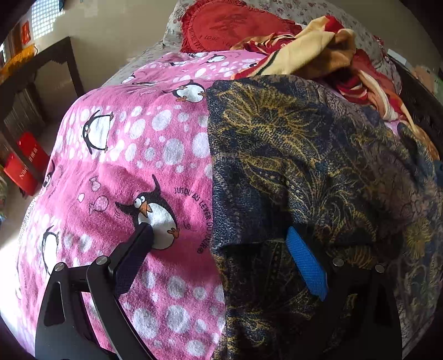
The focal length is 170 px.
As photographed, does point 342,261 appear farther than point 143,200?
No

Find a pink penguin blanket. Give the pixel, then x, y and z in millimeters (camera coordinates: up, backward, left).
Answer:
(155, 155), at (22, -134, 53)

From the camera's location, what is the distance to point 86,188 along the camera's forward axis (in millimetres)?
120

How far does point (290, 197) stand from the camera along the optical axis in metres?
0.109

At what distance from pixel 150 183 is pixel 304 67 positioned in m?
0.199

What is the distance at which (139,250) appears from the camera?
3.42 inches

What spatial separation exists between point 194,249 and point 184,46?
66.3 centimetres

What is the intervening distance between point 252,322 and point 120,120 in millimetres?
207

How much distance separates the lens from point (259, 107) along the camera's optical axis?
0.115 m

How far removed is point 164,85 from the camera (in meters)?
0.185

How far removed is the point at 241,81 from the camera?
4.66 inches

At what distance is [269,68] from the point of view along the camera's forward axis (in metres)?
0.143

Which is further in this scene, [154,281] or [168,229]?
[168,229]

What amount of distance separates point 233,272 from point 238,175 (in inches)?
2.34

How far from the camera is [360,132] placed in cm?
11.8

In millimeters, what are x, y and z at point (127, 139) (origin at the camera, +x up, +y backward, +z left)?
(39, -140, 86)

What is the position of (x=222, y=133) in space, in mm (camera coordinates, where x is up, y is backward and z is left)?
(35, -122, -3)
